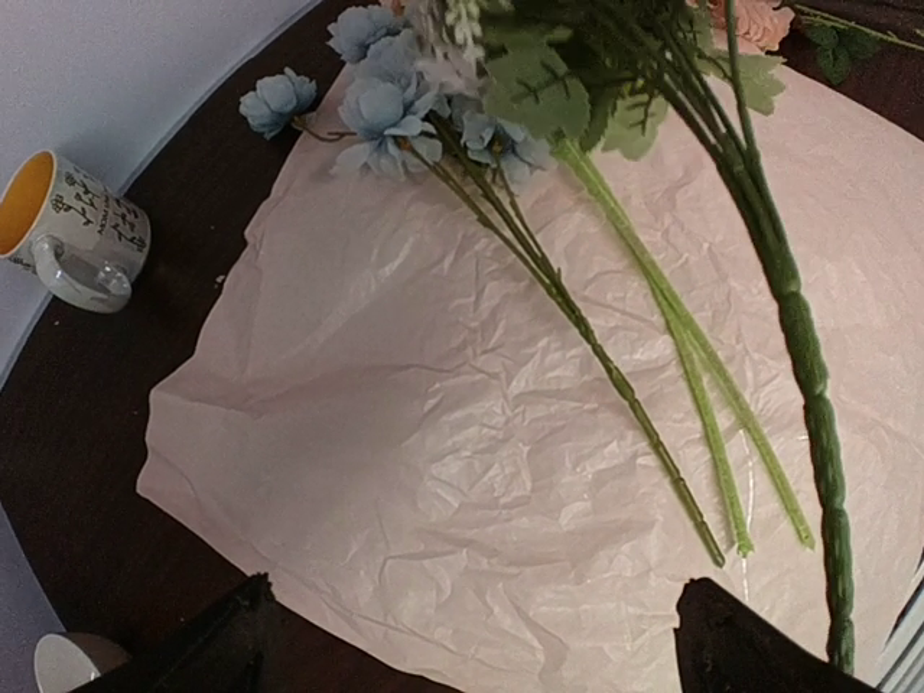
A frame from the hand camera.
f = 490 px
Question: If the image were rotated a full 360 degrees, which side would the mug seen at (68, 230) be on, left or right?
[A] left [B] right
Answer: A

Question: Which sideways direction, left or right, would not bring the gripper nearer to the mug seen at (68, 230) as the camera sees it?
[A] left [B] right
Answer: B

